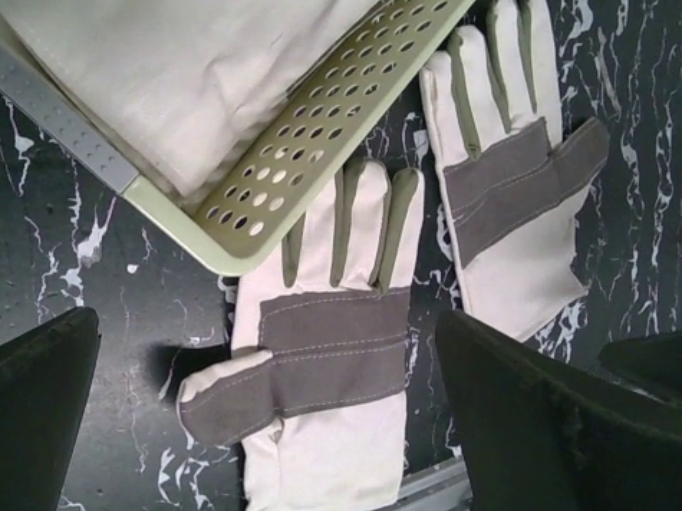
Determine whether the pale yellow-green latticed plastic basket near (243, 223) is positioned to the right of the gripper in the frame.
No.
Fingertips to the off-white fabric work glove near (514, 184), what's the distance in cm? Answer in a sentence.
The gap between the jaw tips and the off-white fabric work glove near (514, 184) is about 34.3 cm.
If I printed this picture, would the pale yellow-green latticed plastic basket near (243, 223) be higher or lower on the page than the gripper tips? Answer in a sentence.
The pale yellow-green latticed plastic basket near (243, 223) is higher in the picture.
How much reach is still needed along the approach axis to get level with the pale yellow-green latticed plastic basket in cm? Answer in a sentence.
The approach-axis offset between the TCP and the pale yellow-green latticed plastic basket is 10.3 cm.
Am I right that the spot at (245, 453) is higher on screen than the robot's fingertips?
No.
